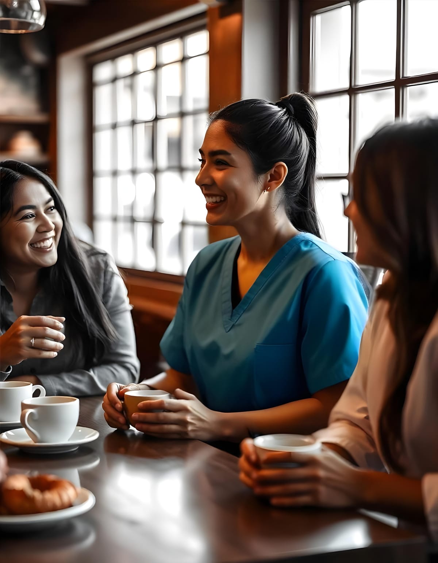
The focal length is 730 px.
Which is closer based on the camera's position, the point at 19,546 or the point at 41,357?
the point at 19,546

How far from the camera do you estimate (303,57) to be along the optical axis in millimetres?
2980

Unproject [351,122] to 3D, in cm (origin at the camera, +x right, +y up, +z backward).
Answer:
(50, 60, -274)

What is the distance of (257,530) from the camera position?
34.8 inches

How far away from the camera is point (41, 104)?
16.8 ft

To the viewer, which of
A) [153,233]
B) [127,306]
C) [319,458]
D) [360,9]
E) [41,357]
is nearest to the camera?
[319,458]

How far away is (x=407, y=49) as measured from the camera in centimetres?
246

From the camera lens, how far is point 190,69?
3867 mm

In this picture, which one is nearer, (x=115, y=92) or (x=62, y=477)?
(x=62, y=477)

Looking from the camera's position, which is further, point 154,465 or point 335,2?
point 335,2

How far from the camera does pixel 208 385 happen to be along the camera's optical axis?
5.80 ft

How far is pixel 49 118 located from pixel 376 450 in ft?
14.2

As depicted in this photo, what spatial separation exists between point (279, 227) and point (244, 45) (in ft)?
4.66

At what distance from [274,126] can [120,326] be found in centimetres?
72

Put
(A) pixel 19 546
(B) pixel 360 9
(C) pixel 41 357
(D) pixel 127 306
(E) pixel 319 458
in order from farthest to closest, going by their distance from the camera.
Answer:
(B) pixel 360 9 > (D) pixel 127 306 > (C) pixel 41 357 > (E) pixel 319 458 > (A) pixel 19 546

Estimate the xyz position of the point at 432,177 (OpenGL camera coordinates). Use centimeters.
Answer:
(31, 15, -106)

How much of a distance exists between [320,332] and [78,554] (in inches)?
34.5

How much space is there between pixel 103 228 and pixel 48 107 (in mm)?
958

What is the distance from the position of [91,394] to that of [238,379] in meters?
0.41

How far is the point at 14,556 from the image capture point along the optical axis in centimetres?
81

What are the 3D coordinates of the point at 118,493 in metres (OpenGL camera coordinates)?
(-0.14, -0.29, -1.01)

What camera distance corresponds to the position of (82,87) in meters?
4.94

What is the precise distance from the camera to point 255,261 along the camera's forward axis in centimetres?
183
